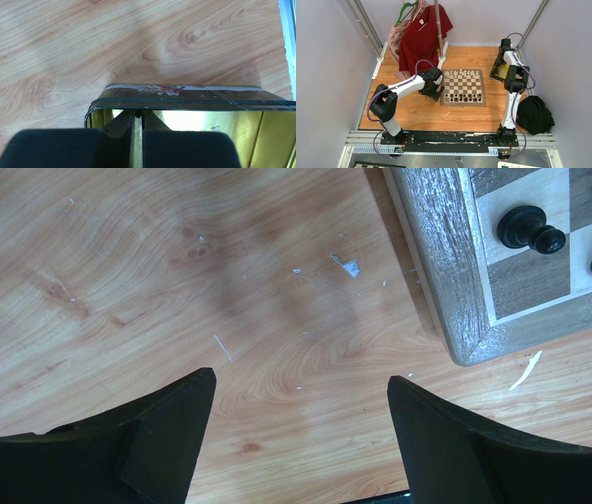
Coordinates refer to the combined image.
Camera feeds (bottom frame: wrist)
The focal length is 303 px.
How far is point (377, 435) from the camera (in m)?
0.237
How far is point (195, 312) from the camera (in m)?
0.179
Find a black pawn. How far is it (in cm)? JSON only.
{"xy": [531, 230], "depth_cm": 10.6}
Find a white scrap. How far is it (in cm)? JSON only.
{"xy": [526, 373], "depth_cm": 19.4}
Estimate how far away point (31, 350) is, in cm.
20.2
